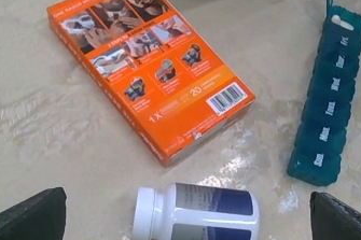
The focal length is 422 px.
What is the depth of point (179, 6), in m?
0.43
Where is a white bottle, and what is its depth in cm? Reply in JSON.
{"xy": [197, 220], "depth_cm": 28.5}
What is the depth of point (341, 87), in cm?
39.5
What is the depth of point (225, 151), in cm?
36.8
